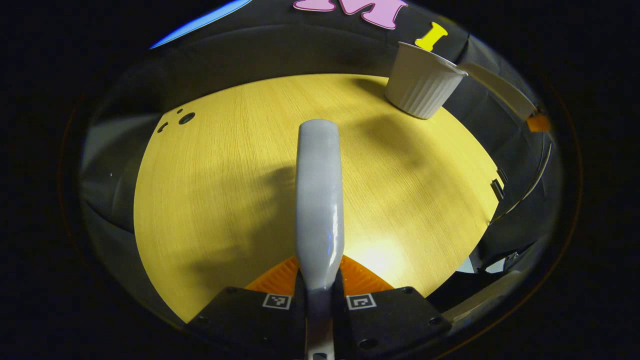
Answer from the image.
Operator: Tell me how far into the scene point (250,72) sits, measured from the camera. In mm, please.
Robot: 344 mm.
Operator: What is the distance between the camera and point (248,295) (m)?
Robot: 0.062 m.
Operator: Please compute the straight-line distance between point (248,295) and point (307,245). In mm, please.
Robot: 55 mm.
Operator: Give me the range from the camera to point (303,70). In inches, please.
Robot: 16.5 in.
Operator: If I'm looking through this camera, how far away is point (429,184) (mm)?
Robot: 271 mm.
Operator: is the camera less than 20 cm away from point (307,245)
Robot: Yes.
